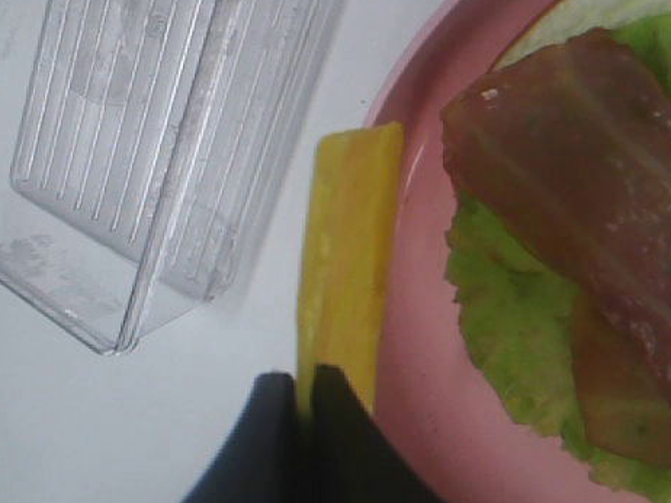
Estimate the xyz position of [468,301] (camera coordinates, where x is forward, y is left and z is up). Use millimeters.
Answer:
(205, -37, -14)

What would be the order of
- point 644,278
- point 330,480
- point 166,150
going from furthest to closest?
point 166,150 → point 644,278 → point 330,480

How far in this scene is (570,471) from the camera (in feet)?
0.708

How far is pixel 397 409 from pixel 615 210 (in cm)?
8.6

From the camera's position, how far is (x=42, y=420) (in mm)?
330

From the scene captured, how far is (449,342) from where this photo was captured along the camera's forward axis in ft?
0.725

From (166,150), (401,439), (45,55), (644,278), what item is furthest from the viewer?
(45,55)

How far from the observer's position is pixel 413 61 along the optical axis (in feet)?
0.645

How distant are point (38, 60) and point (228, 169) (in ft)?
0.355

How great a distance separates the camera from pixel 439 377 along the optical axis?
223 millimetres

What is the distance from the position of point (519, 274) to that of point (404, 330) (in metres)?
0.043

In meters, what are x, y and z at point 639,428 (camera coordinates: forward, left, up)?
(0.183, -0.073, -0.042)

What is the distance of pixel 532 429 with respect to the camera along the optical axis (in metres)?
0.199

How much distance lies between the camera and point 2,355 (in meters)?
0.339

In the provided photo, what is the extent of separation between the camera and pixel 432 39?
19.4 centimetres

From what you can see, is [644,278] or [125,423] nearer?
[644,278]

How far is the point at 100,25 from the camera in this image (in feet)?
0.936

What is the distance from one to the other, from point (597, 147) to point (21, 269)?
20.0cm

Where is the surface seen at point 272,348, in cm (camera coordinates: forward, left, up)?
(26.6, 2.3, -3.5)

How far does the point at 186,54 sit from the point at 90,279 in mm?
93

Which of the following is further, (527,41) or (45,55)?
(45,55)

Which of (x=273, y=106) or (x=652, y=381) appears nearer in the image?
(x=652, y=381)

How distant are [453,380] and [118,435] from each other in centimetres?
15.9
